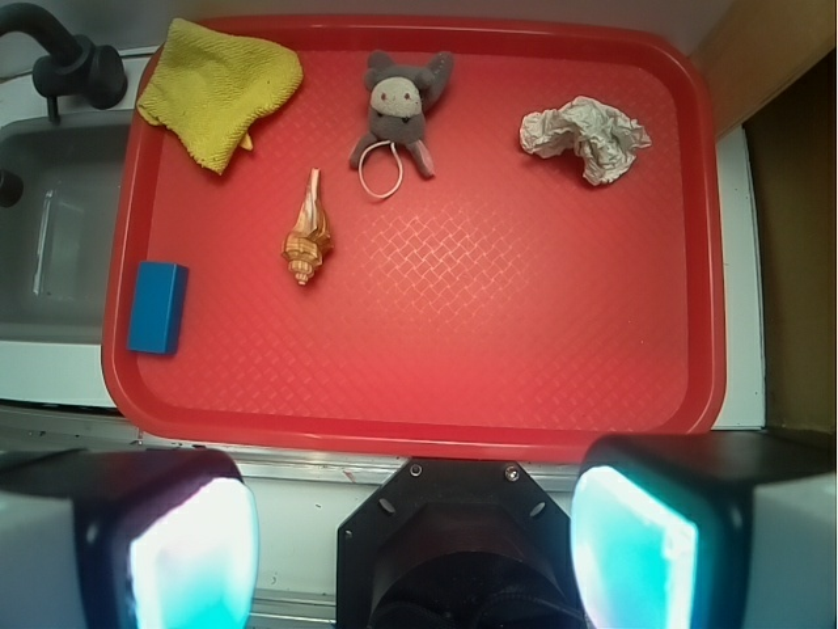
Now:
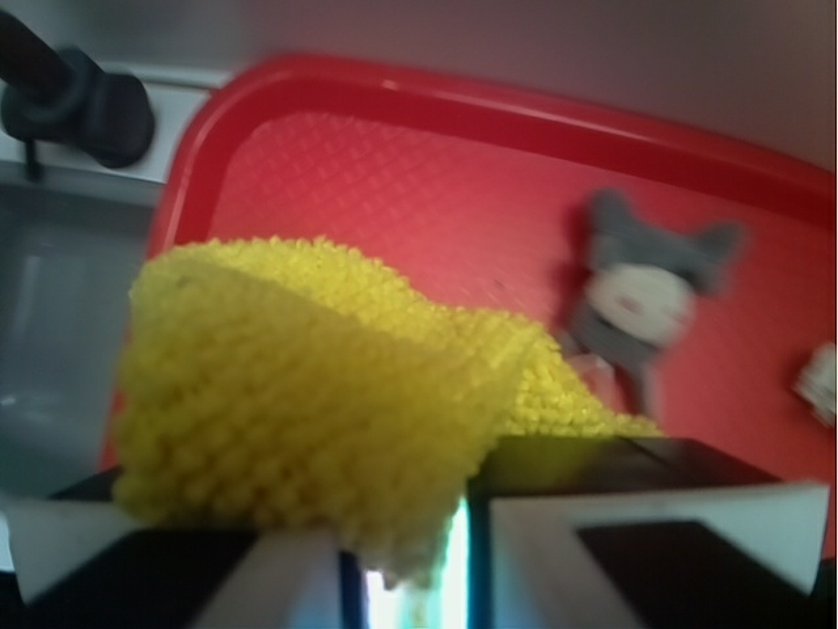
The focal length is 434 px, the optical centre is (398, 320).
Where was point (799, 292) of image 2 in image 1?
[508, 88]
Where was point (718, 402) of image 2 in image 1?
[467, 156]
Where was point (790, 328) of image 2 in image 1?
[506, 108]
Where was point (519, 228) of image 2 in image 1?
[335, 87]
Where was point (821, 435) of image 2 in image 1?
[545, 165]
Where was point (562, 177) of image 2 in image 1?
[355, 57]
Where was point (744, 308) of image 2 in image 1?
[473, 103]
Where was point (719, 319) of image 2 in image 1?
[458, 111]
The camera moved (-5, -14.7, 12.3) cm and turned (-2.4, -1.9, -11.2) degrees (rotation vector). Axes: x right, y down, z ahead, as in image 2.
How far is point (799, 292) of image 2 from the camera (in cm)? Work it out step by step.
Same point in image 1: (508, 88)
Lens distortion: too large to triangulate
Depth ~ 16.7 cm
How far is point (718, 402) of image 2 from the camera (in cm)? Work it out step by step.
Same point in image 1: (467, 156)
Lens distortion: too large to triangulate
Depth ~ 16.7 cm
